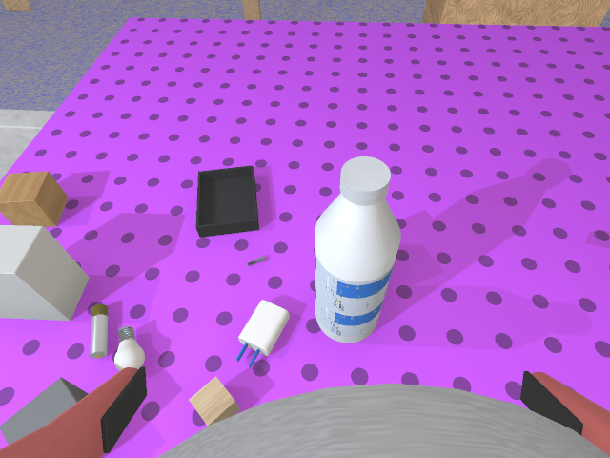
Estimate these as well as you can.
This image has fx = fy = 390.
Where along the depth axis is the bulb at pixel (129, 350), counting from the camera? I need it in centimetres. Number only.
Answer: 34.5
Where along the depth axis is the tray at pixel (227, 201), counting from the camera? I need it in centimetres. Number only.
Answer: 47.9
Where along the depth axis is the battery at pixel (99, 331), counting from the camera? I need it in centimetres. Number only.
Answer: 36.8
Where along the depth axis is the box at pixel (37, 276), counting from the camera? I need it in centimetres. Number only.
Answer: 34.4
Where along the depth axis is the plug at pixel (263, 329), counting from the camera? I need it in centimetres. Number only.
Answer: 36.1
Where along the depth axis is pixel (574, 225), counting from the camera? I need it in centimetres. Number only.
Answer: 44.8
